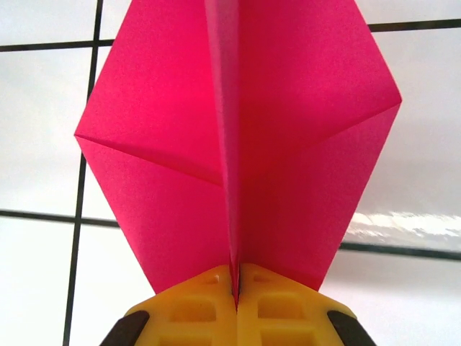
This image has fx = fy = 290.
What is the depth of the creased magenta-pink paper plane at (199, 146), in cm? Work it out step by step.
Real size ≈ 8.9 cm
Edge pixels: (81, 146), (382, 146)
Apparent size = 382 - 81 = 301 px
Depth = focal length × real size / apparent size = 290 × 8.9 / 301 = 8.6 cm
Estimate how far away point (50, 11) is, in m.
0.17
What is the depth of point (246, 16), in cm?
8.1
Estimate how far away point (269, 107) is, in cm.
8.4
